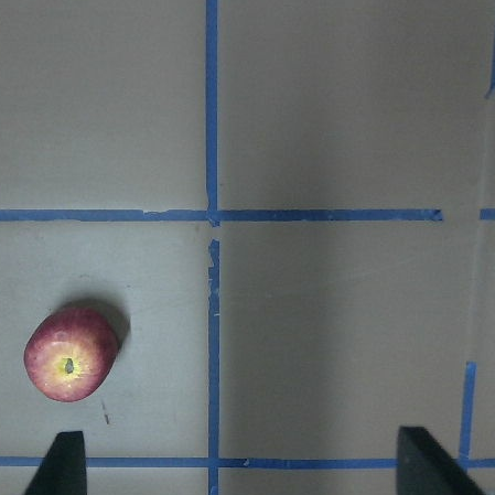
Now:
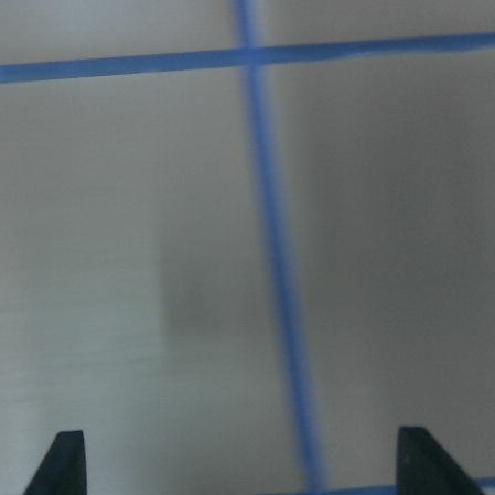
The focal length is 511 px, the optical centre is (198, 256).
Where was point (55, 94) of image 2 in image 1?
out of view
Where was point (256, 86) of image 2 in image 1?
out of view
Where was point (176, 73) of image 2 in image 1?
out of view
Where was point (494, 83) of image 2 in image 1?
out of view
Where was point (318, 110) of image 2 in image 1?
out of view
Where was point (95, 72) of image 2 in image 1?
out of view
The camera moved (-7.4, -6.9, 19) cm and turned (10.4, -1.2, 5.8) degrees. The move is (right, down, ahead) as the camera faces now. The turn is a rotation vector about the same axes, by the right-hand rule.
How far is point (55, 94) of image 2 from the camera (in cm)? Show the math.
Match in image 1: out of view, so can't triangulate
Depth ≈ 28.0 cm
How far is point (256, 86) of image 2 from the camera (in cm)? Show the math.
Match in image 1: out of view, so can't triangulate
Depth ≈ 27.7 cm
